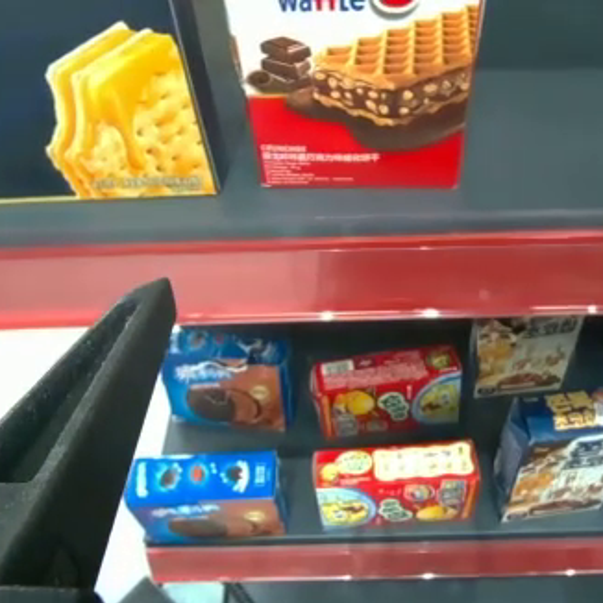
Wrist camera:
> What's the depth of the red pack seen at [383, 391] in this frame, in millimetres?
557 mm.
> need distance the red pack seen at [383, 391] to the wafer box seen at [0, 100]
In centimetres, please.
It comes to 39 cm.
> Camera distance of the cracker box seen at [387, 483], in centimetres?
Close to 49 cm.
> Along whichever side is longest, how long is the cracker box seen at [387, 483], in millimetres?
I'd guess 131 mm.
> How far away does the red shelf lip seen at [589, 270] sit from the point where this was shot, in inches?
Roughly 10 in.
